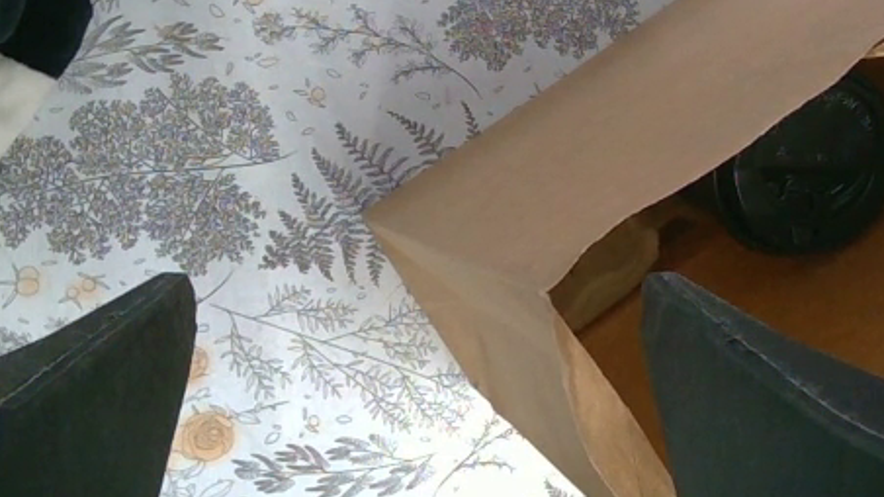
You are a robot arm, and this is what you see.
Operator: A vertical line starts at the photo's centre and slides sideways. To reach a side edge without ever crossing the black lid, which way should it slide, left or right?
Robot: left
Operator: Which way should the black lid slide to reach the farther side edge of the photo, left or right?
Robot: left
